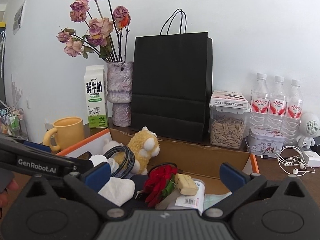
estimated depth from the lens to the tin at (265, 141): 40.1 cm.
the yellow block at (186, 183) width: 2.7 cm.
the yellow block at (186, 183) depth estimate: 19.0 cm.
